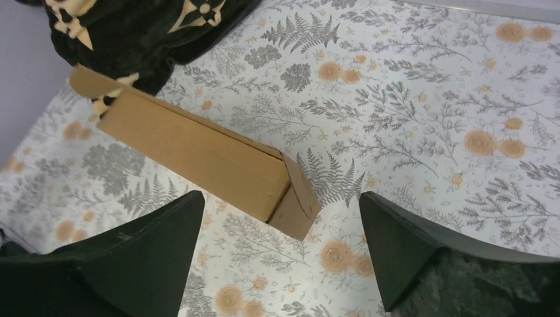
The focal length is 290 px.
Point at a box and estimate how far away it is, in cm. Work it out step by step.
Position in the image: (242, 170)
Edge pixels: (178, 174), (207, 121)
Size in pixels = √((207 - 178)² + (174 - 121)²) = 60 px
Physical size ≈ 6.4 cm
Depth = focal length · physical size / size in pixels = 290 · 6.4 / 60 = 30.9 cm
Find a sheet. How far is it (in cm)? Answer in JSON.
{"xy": [399, 92], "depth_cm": 46.6}
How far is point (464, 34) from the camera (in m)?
0.47
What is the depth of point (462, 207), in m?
0.39
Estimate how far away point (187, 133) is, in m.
0.31
